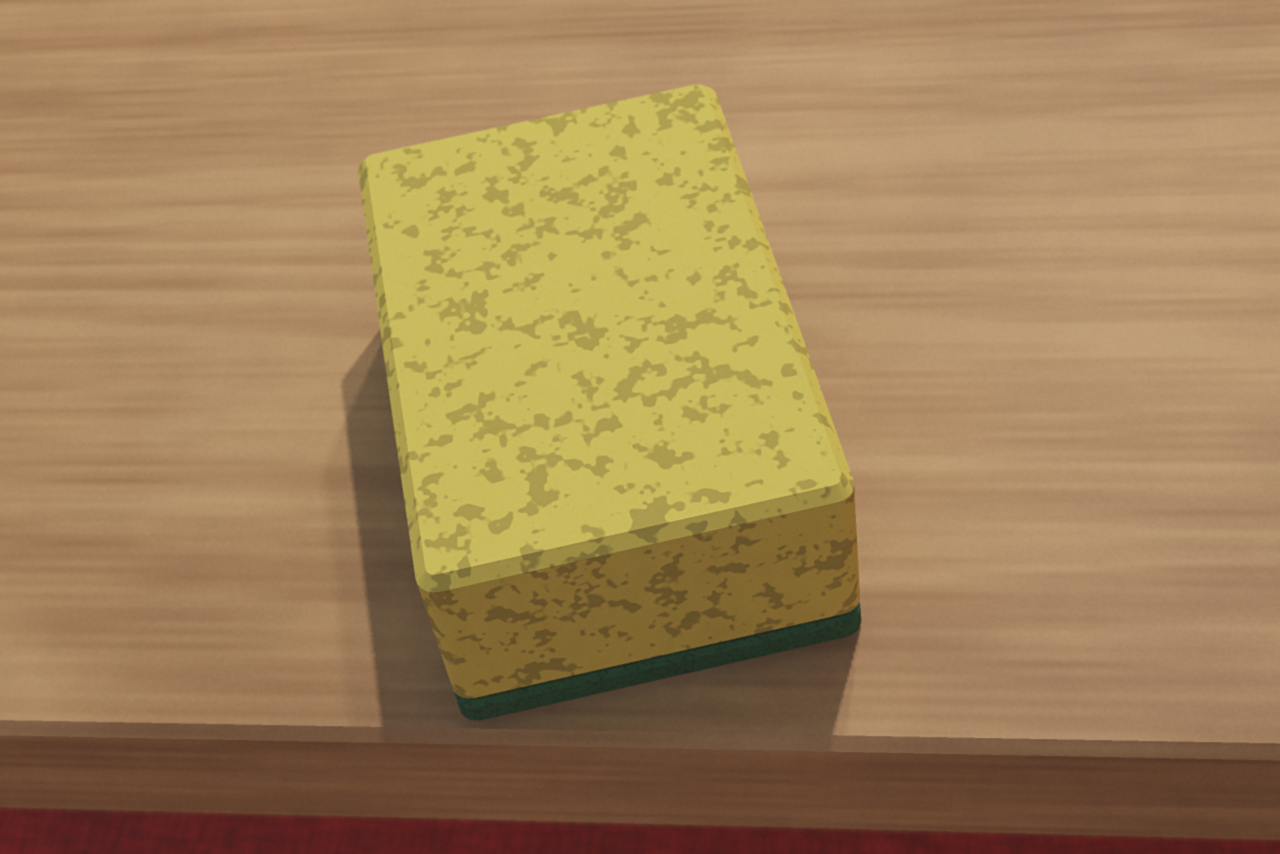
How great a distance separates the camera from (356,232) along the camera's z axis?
1.392 ft

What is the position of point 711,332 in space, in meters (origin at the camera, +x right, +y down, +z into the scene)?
(0.012, -0.016, 0.335)

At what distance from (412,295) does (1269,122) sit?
7.57 inches

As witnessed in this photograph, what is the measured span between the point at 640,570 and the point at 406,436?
1.87 inches

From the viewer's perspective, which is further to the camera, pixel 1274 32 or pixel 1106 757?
pixel 1274 32

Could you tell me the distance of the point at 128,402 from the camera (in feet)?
1.304

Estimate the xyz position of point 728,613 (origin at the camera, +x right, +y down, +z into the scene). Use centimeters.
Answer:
(1.5, 3.1, 32.5)

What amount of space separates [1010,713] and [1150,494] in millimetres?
54

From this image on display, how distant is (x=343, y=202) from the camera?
0.432 m

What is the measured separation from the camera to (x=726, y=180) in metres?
0.360

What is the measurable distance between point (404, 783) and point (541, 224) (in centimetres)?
10.5

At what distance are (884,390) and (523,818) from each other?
107 mm

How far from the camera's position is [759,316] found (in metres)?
0.336

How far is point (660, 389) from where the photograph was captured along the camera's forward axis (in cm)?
32.7

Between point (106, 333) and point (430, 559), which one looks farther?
point (106, 333)

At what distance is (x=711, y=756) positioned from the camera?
33.0 centimetres

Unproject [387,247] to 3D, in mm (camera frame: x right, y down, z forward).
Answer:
(-47, -34, 359)

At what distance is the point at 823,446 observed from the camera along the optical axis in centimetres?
31.4

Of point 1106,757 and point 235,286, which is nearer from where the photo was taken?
point 1106,757

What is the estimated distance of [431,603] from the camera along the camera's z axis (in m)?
0.309

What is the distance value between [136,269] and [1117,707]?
232 mm
